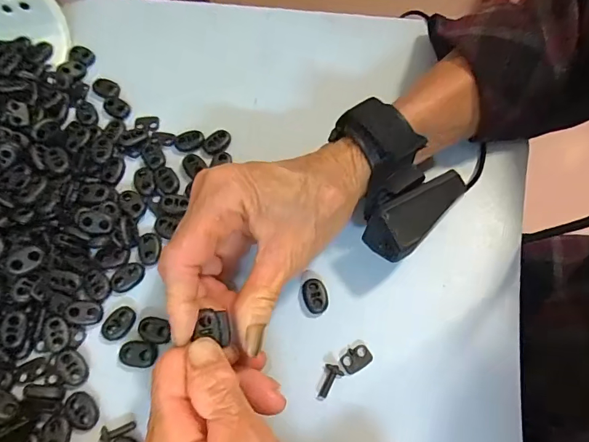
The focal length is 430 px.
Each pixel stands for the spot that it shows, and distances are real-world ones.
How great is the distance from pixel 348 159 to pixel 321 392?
0.439 feet

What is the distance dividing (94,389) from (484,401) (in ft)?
0.73

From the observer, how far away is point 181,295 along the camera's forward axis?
0.666 feet

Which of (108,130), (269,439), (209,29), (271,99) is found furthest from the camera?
(271,99)

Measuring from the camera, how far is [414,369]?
9.95 inches

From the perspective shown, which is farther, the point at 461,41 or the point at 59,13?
the point at 59,13

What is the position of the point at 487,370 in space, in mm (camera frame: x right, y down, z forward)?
(112, 86, 250)

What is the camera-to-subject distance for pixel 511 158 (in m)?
0.31

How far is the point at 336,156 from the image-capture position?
0.24 metres

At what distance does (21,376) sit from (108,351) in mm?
49

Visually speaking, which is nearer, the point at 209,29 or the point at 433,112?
the point at 433,112

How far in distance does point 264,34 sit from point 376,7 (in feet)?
5.44

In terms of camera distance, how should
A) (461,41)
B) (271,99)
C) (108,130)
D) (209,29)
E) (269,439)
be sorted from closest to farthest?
(269,439) → (461,41) → (108,130) → (209,29) → (271,99)

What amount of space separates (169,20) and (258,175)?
242 millimetres

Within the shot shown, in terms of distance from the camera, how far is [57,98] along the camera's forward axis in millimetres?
317

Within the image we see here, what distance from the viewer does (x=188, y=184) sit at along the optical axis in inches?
11.74

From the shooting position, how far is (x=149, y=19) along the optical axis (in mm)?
380

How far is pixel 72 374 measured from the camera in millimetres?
247

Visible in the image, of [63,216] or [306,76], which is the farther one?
[306,76]

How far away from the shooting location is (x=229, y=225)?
0.21 m

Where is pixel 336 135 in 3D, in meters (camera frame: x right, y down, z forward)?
(0.026, -0.054, 0.270)

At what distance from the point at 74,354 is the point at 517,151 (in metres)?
0.32

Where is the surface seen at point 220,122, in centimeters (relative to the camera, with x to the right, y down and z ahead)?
(-7.8, -10.4, 45.5)
